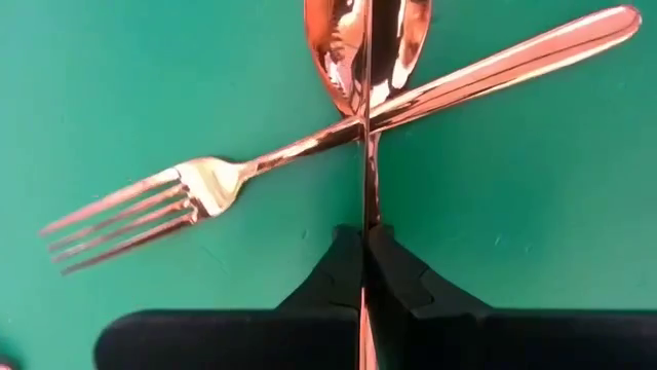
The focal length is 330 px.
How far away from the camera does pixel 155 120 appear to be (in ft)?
0.342

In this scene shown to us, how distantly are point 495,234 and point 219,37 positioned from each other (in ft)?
0.334

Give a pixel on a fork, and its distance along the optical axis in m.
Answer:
[215, 185], 0.105 m

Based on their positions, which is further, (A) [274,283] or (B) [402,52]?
(A) [274,283]

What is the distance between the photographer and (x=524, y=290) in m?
0.104

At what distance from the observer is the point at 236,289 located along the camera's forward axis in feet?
0.373

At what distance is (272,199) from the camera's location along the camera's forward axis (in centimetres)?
10.6

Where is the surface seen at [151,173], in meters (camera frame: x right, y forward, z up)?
(-0.059, 0.108, 0.005)

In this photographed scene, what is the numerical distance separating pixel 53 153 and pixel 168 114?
0.044m

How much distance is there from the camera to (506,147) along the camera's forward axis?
0.315ft

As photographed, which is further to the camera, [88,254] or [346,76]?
[88,254]

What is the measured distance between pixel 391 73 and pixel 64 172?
4.39 inches

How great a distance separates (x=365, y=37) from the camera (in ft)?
0.296

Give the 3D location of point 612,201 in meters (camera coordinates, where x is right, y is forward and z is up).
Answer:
(0.082, 0.096, -0.004)

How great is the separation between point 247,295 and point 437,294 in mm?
72

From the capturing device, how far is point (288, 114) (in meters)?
0.100

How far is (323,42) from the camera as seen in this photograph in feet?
0.300
